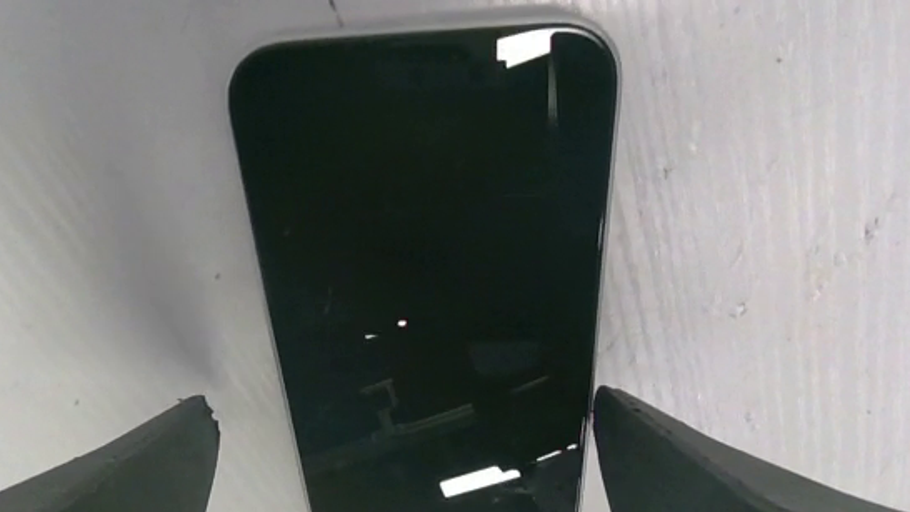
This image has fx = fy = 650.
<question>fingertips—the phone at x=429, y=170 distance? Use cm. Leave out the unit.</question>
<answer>5.4</answer>
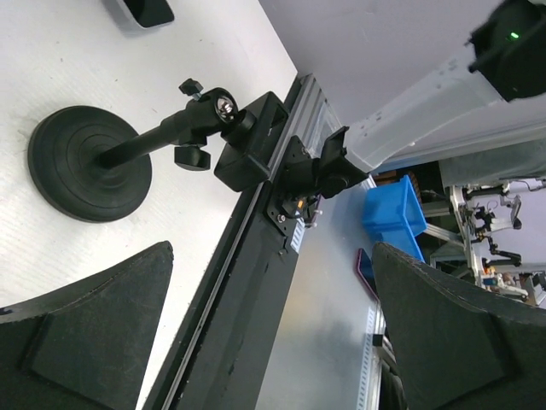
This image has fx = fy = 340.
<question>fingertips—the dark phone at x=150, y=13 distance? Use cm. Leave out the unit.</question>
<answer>35.4</answer>
